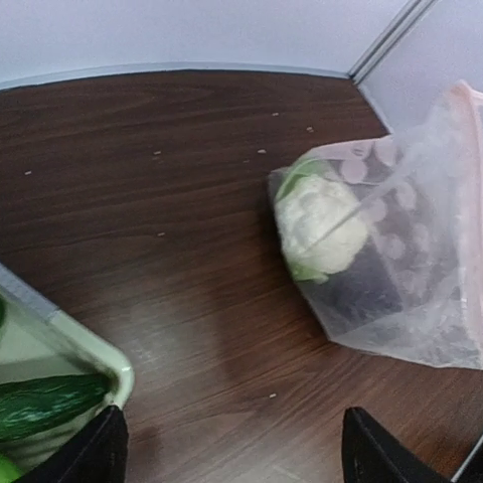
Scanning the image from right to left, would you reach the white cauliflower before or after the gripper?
before
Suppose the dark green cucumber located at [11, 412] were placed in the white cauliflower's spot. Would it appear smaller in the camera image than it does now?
yes
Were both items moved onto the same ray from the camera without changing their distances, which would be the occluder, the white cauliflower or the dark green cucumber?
the dark green cucumber
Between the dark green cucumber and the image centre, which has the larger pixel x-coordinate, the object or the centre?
the centre
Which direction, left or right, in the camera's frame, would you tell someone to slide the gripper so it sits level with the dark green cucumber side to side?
left
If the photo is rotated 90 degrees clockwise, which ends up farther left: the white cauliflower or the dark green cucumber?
the dark green cucumber
